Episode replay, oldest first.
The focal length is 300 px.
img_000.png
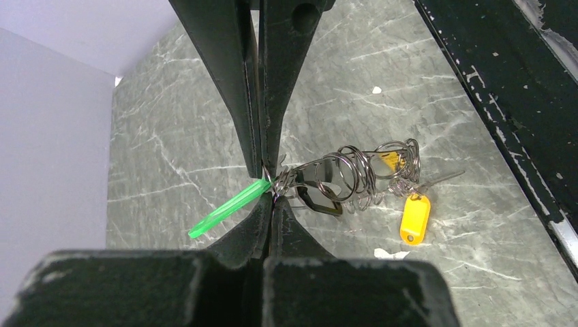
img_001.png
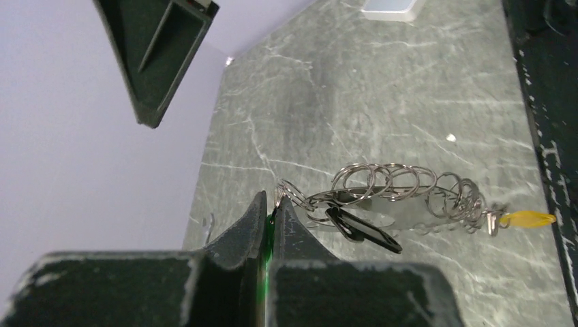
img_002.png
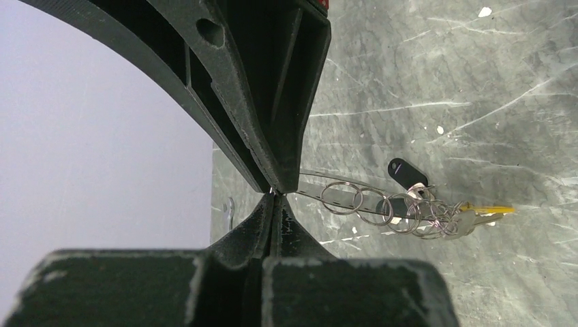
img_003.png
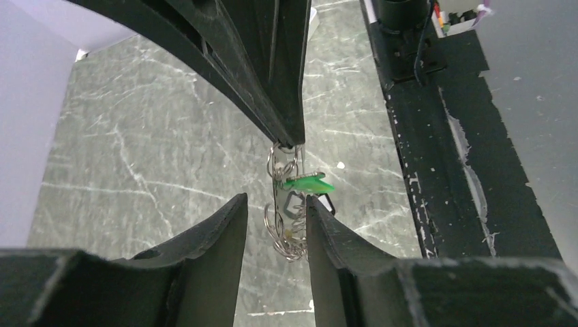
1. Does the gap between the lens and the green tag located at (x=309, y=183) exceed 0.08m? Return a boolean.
true
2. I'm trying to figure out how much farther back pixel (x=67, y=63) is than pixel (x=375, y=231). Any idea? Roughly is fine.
approx. 0.39m
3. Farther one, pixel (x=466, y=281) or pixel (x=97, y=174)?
pixel (x=97, y=174)
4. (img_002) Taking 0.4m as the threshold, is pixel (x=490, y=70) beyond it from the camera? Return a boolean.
false
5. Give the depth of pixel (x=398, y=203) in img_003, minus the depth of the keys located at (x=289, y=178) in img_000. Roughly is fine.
0.21m
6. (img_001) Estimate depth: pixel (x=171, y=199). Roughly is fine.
approx. 0.74m
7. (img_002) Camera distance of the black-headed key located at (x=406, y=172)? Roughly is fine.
approx. 0.29m
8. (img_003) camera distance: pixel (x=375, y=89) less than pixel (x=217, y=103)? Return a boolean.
true
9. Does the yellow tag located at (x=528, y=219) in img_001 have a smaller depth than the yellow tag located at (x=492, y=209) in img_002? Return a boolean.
false
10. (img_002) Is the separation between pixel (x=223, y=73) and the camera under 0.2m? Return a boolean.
true
